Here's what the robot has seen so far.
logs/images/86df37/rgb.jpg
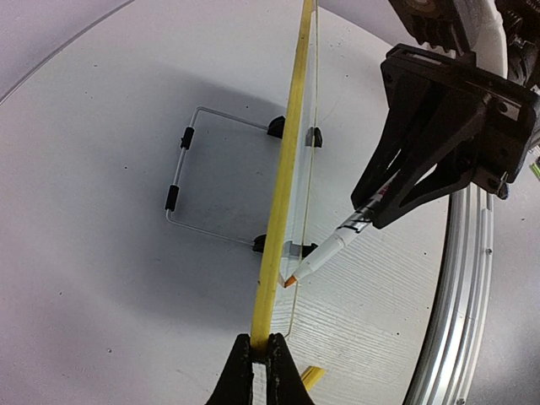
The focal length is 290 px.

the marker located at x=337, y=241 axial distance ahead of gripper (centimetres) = 5.0
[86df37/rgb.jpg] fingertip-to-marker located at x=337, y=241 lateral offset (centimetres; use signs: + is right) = +3.6
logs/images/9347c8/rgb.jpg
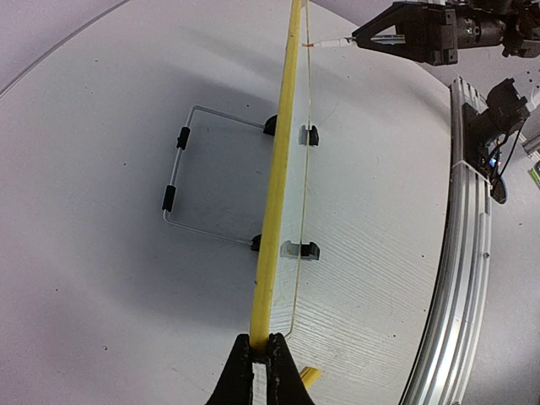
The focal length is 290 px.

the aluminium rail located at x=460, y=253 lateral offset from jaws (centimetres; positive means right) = +30.0
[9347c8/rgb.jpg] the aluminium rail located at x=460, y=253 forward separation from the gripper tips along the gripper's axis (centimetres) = 22.9
